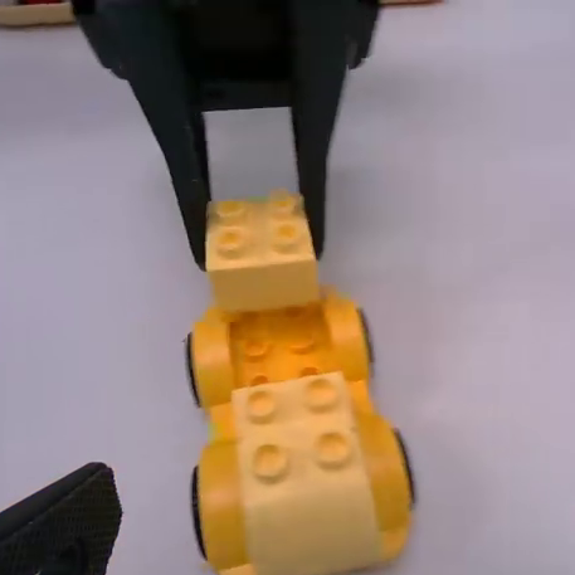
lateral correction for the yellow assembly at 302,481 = left
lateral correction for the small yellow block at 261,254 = left
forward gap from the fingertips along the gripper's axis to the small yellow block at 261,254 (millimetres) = 68
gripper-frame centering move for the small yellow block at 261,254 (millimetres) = left 27; up 23
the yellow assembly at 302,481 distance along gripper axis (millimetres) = 21
